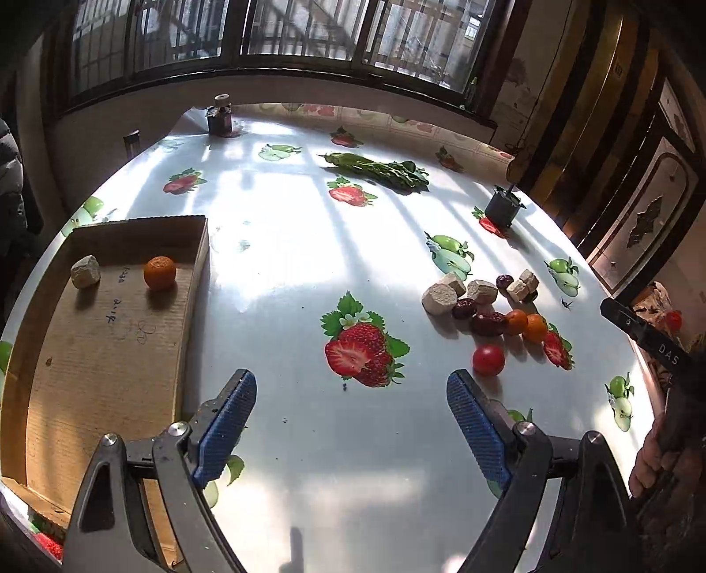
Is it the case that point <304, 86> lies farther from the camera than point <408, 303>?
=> Yes.
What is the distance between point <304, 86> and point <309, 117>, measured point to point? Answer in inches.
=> Approximately 24.6 inches.
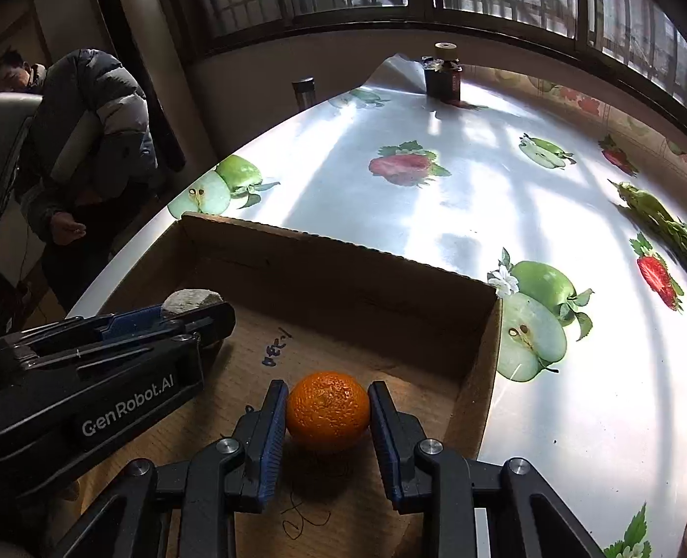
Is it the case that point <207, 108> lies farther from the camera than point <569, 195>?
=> Yes.
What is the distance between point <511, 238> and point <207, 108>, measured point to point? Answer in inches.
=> Approximately 75.9 inches.
